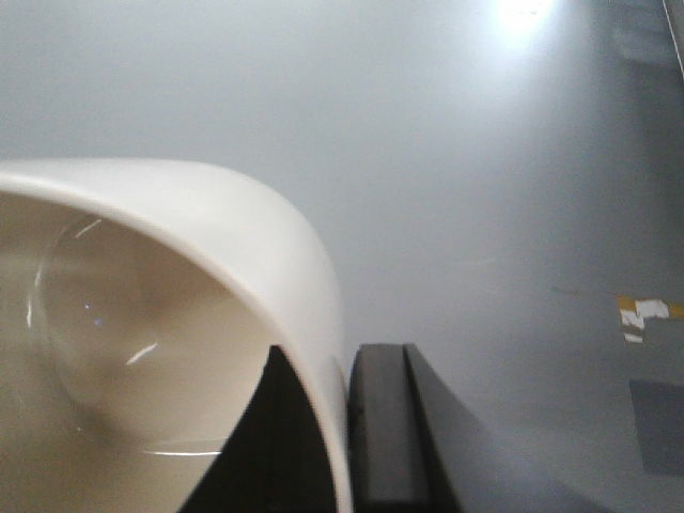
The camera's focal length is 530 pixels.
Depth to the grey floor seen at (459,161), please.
1.41 m.

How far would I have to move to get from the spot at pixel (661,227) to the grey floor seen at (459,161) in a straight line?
0.51 m.

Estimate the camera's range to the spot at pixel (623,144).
1.45 m.

